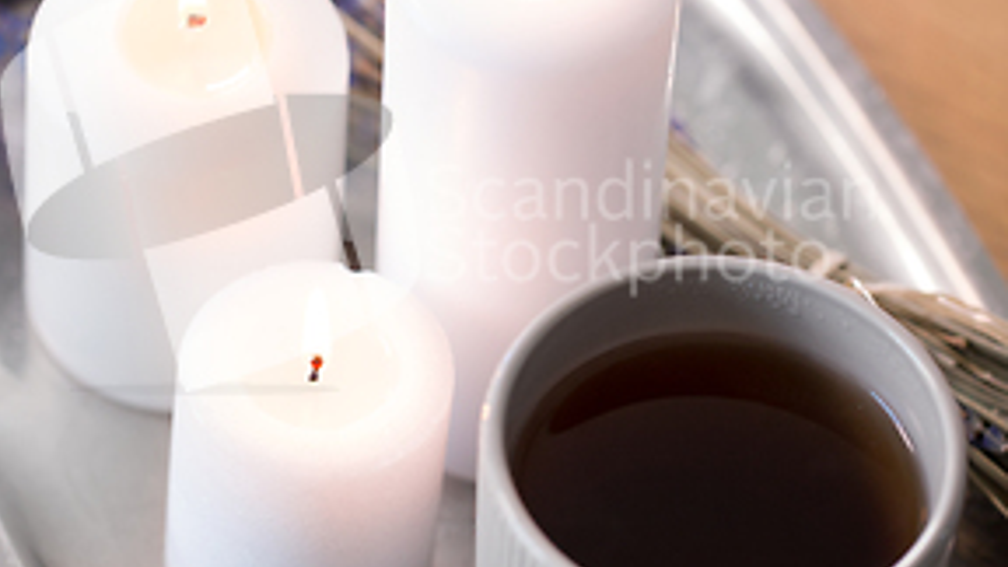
Query: Distance between the white pillar candle at pixel <519, 96> and the dark tea in mug at pixel <719, 477> please
In cm, please. Roughly is fine. Answer in a sentence.
Result: The real-world distance between the white pillar candle at pixel <519, 96> and the dark tea in mug at pixel <719, 477> is approximately 9cm.
